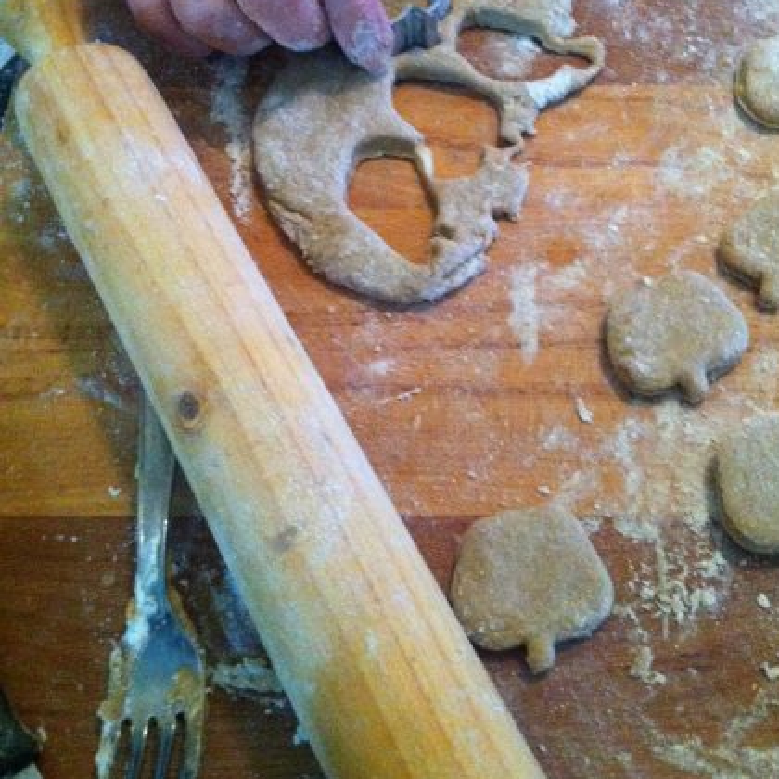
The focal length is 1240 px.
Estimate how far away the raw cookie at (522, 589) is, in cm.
38.8
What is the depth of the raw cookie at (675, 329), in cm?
42.7
